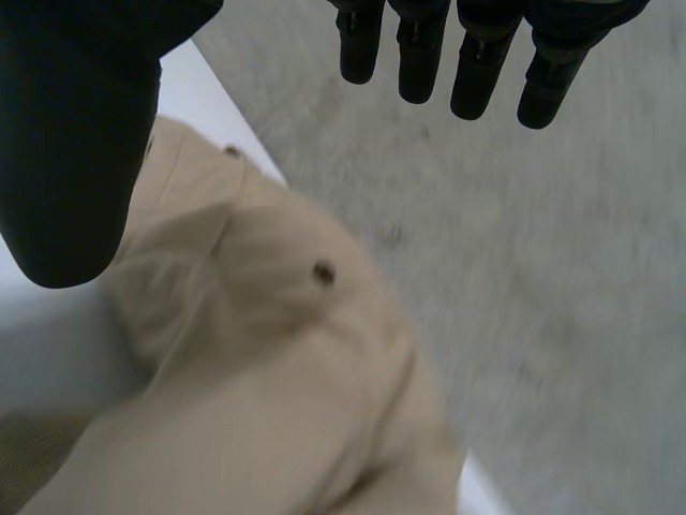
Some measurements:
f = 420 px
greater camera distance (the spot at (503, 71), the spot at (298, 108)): the spot at (298, 108)
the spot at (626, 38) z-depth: 404 millimeters
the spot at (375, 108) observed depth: 493 millimeters
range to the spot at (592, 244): 430 millimeters
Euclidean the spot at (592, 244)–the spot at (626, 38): 201 millimeters
